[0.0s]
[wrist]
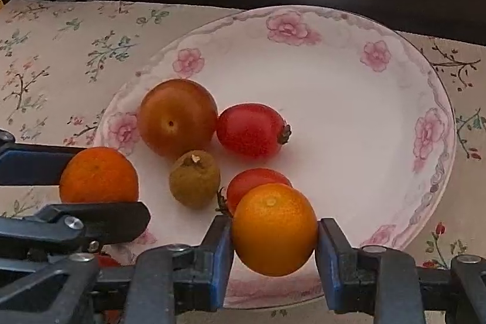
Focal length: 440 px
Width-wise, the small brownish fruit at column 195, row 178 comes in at 0.025 m.
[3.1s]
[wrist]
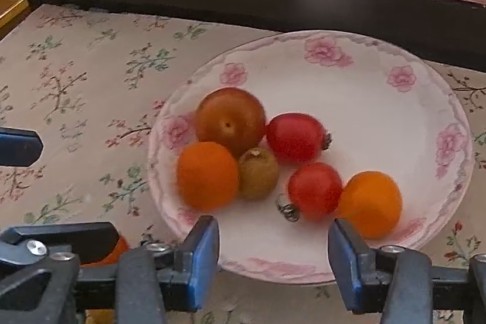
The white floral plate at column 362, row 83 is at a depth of 0.285 m.
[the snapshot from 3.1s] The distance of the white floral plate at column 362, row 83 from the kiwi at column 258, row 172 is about 0.102 m.
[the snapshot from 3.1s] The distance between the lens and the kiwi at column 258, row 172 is 0.228 m.
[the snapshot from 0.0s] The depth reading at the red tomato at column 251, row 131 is 0.211 m.
